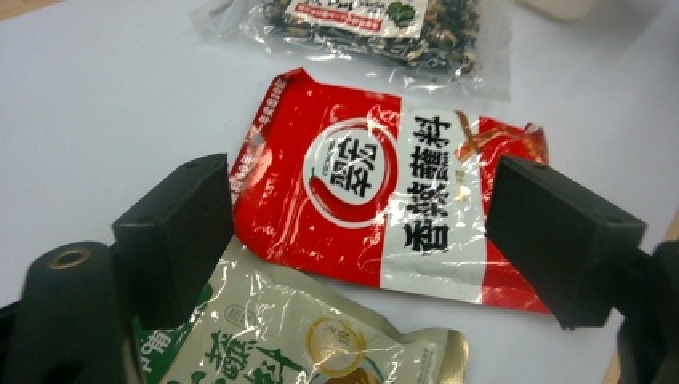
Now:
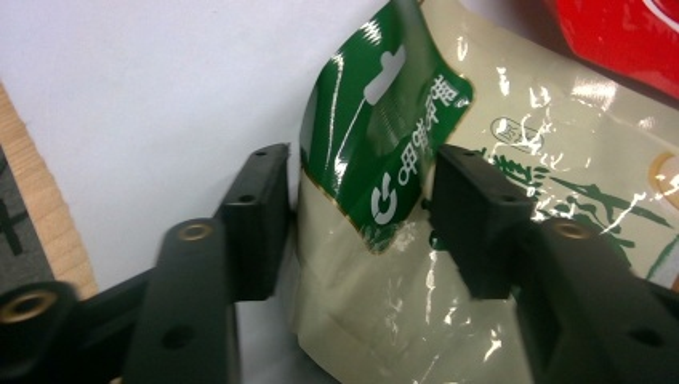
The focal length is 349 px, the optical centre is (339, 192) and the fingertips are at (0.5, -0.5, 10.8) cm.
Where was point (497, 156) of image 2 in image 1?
[227, 335]
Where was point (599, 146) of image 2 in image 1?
[287, 317]
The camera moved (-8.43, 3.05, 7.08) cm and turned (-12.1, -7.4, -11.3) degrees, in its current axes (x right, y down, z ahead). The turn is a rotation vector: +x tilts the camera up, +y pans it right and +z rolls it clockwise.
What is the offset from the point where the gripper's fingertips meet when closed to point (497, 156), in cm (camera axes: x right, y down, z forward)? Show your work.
Same point in image 1: (227, 335)
Lens distortion: small
Corrected for the turn = (227, 335) rotated by (12.1, 7.4, 11.3) degrees = (263, 234)
Disparity in x = 263 - 497 = -234 px
Pixels from centre = 263 - 339 = -76 px
Depth = (focal length * move right - pixels from centre * move ahead) / disparity = (349 * (-8.43) - (-76) * 7.08) / (-234) = (-2942.07 - (-538.08)) / (-234) = -2403.99 / (-234) = 10.3 cm
Right of the camera = (x - centre x) * depth / focal length = (497 - 339) * 10.3 / 349 = 4.7 cm
Down from the camera = (y - centre y) * depth / focal length = (156 - 192) * 10.3 / 349 = -1.1 cm
Offset = (right, down, depth) - fingertips = (4.7, -1.1, 10.3) - (0.5, -0.5, 10.8) = (4.2, -0.6, -0.5) cm
If I closed now, would that point be between the fingertips? maybe
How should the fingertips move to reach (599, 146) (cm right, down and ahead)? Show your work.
Same point in image 1: (287, 317)
Lens distortion: small
Corrected for the turn = (287, 317) rotated by (12.1, 7.4, 11.3) degrees = (319, 230)
Disparity in x = 319 - 599 = -280 px
Pixels from centre = 319 - 339 = -20 px
Depth = (focal length * move right - pixels from centre * move ahead) / disparity = (349 * (-8.43) - (-20) * 7.08) / (-280) = (-2942.07 - (-141.6)) / (-280) = -2800.47 / (-280) = 10.0 cm
Right of the camera ~ 7.6 cm
Down from the camera ~ -1.3 cm
Offset = (right, down, depth) - fingertips = (7.6, -1.3, 10.0) - (0.5, -0.5, 10.8) = (7.1, -0.8, -0.8) cm
If I closed now, would that point be between the fingertips? no
